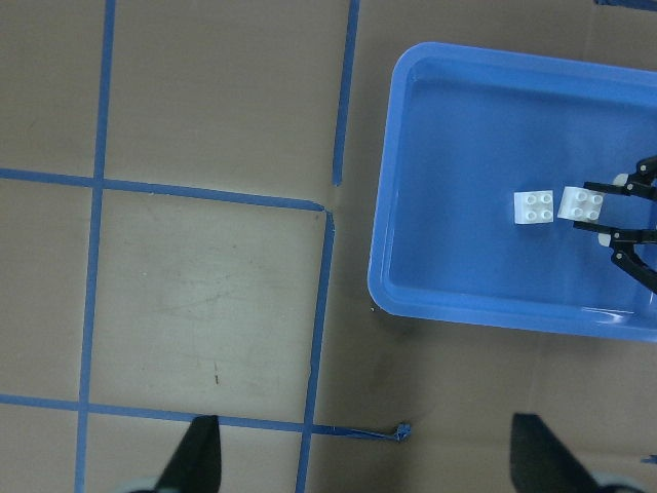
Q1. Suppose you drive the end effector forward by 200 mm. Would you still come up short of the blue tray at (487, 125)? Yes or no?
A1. yes

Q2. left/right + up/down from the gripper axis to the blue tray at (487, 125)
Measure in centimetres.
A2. right 14.8 cm / up 14.8 cm

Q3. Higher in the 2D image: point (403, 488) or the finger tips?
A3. the finger tips

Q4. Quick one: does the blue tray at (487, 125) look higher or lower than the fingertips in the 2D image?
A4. higher

